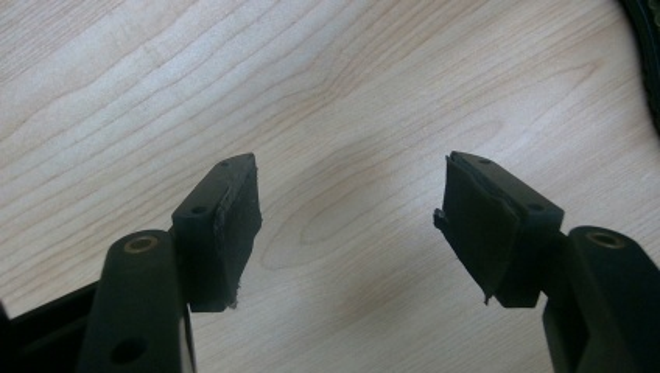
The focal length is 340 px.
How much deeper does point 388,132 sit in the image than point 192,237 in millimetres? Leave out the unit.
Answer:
78
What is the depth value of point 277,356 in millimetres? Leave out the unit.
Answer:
164
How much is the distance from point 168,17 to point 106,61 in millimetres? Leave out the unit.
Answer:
34
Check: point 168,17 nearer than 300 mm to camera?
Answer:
Yes.
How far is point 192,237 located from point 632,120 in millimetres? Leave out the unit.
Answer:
189
